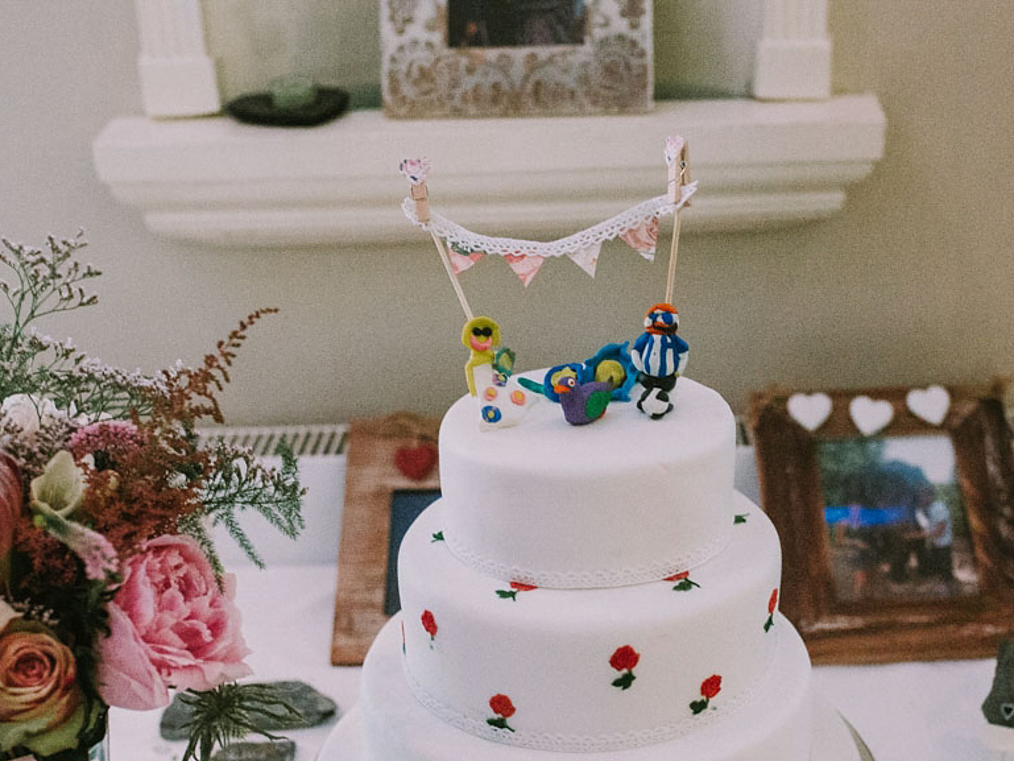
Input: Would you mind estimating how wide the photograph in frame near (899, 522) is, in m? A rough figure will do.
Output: 0.21
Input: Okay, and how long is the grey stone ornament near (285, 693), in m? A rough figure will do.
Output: 0.12
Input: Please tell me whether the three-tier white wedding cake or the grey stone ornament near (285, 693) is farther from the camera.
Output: grey stone ornament
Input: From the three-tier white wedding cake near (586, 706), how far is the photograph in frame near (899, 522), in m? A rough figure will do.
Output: 0.43
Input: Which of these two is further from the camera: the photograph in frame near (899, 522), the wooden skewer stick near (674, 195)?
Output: photograph in frame
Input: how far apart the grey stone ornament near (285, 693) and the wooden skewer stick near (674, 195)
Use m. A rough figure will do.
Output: 0.45
